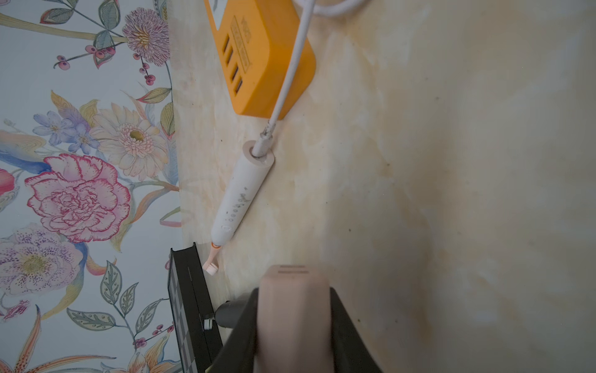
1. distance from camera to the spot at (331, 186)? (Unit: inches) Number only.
4.4
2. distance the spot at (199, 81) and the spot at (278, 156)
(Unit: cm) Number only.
19.6
